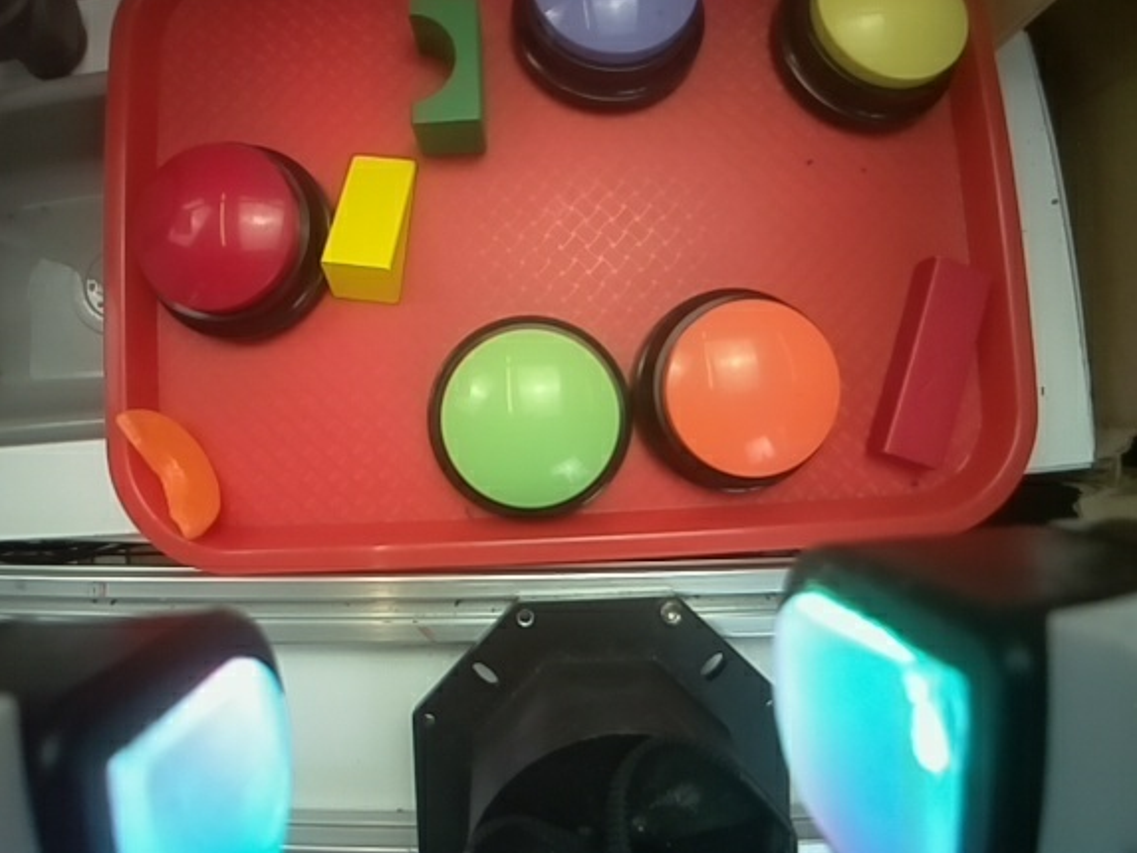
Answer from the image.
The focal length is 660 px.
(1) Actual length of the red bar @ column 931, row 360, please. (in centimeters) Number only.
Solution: 10.8
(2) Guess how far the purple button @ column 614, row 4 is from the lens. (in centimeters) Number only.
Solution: 30.0
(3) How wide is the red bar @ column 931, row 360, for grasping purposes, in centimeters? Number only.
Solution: 4.0
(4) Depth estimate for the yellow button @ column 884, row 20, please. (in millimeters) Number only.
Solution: 303
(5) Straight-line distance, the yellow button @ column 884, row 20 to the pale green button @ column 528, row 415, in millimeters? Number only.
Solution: 260
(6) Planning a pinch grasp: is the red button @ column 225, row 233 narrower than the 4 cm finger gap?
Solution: no
